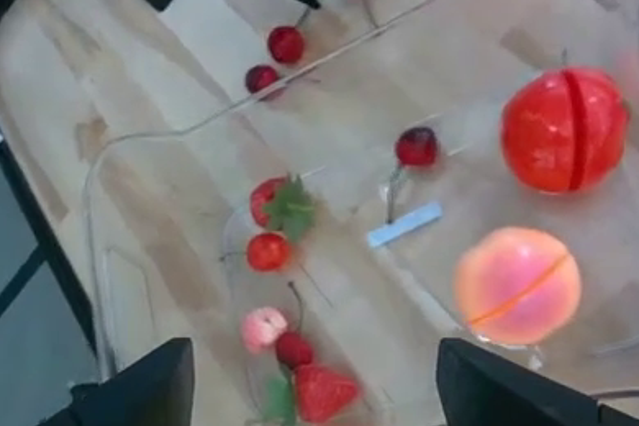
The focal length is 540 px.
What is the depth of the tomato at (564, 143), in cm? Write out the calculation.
Actual size ~ 5.2 cm
Opposite edges: (564, 67), (564, 192)
Size in pixels = 192 - 67 = 125 px
Depth = focal length * actual size / size in pixels = 540 * 5.2 / 125 = 22.5 cm
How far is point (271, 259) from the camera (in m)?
0.315
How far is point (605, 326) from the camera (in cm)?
24.7
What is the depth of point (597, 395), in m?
0.246
